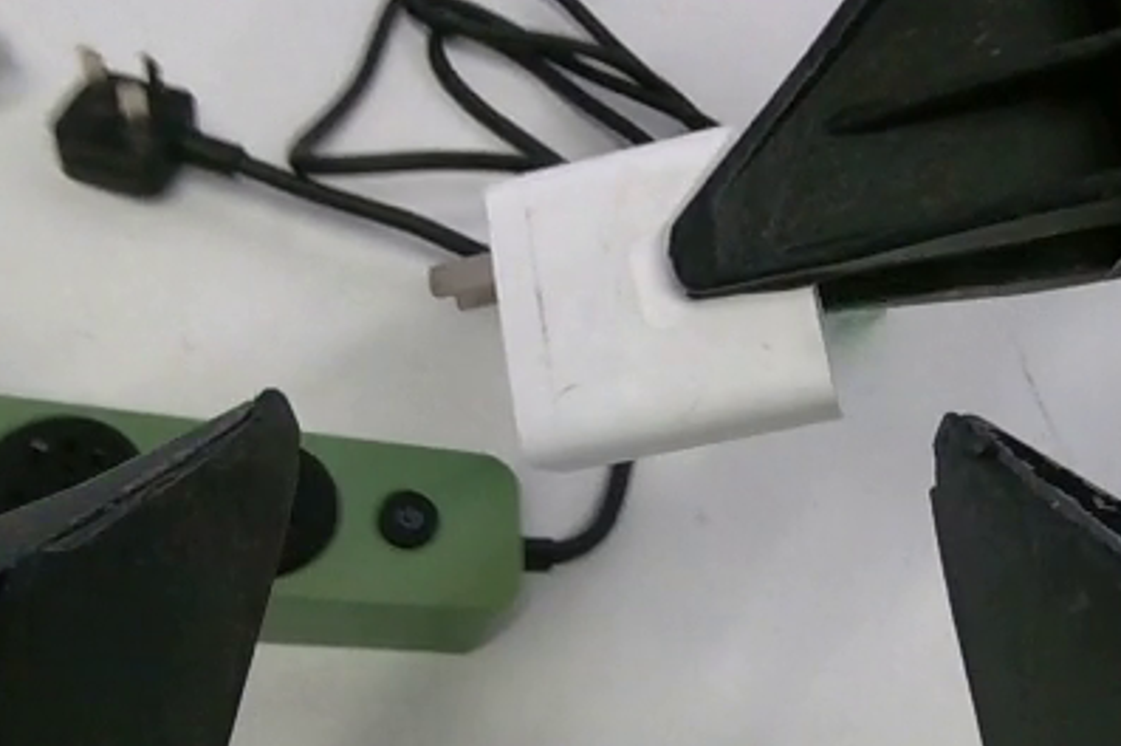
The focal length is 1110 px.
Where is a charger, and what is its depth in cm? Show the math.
Position in the image: (662, 312)
Endpoints: (593, 159), (663, 450)
Size in pixels = sqrt((663 - 593)^2 + (450 - 159)^2) = 299 px
Real size: about 5.3 cm
Depth = focal length * real size / size in pixels = 1110 * 5.3 / 299 = 19.7 cm
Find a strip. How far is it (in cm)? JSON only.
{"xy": [464, 583], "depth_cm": 27.7}
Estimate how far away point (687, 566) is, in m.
0.34
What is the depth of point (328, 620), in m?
0.27
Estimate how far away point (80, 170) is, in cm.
32.9
